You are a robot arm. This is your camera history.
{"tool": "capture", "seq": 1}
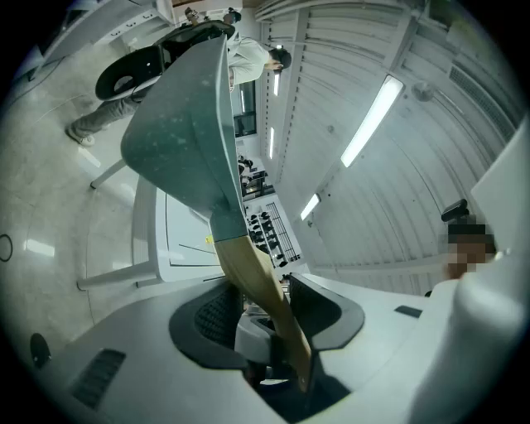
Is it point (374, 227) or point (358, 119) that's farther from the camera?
Point (374, 227)

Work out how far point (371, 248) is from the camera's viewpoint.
Around 1.90 metres

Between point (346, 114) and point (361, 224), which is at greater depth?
Point (361, 224)

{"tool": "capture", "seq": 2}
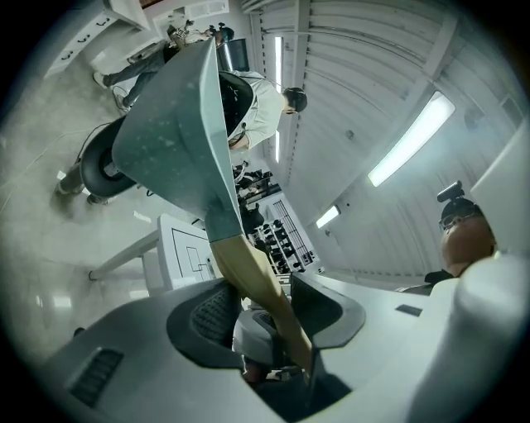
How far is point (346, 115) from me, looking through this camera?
Around 1.44 metres

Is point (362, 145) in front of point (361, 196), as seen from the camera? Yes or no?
Yes

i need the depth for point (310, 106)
Around 1.97 metres

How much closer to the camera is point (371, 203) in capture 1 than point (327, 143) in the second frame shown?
0.43 metres

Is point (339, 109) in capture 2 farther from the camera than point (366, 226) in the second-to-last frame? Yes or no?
No

